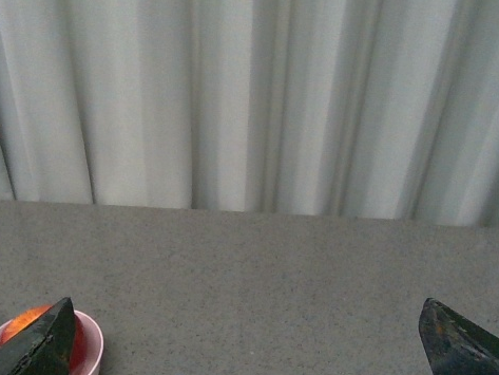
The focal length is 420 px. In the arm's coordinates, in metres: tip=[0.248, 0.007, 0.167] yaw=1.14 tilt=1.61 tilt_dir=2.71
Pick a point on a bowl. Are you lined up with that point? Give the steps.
Bowl: at (84, 362)
Going straight down, the gripper lands: below the picture
Error right in the picture ≈ -0.134 m
Error up in the picture ≈ 0.221 m
Picture right, in the arm's axes = (cos(yaw), sin(yaw)) = (cos(1.14), sin(1.14)) = (0.418, 0.909)
Picture up, in the arm's axes = (-sin(yaw), cos(yaw)) = (-0.909, 0.418)
Move = error right * picture right + error up * picture up = -0.134 * (0.418, 0.909) + 0.221 * (-0.909, 0.418) = (-0.257, -0.029) m
Target = tip + move = (0.248, 0.007) + (-0.257, -0.029) = (-0.009, -0.022) m
Distance to move = sqrt((-0.257)^2 + (-0.029)^2) = 0.259 m
Lined up (within 0.02 m)? 0.259 >= 0.02, so no
